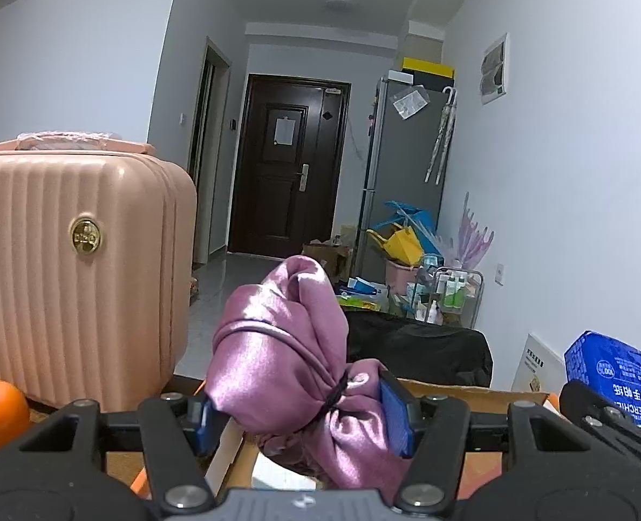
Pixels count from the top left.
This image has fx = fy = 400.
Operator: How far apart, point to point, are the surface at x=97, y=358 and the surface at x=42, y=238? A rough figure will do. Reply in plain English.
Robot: Straight-line distance, the surface at x=97, y=358 to the surface at x=42, y=238: 105 mm.
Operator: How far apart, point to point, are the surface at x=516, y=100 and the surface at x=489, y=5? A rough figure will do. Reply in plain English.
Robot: Straight-line distance, the surface at x=516, y=100 to the surface at x=489, y=5: 893 mm.
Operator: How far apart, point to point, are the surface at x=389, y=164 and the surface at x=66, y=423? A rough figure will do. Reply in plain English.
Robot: Straight-line distance, the surface at x=389, y=164 to the surface at x=66, y=423: 2857 mm.
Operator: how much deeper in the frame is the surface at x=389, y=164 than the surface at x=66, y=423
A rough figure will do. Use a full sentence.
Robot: From the camera, the surface at x=389, y=164 is more distant than the surface at x=66, y=423 by 2709 mm.
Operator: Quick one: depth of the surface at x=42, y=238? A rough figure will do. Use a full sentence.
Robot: The distance from the camera to the surface at x=42, y=238 is 262 mm.
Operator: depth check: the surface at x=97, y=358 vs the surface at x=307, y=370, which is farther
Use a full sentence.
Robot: Of the surface at x=97, y=358 and the surface at x=307, y=370, the more remote from the camera is the surface at x=97, y=358.
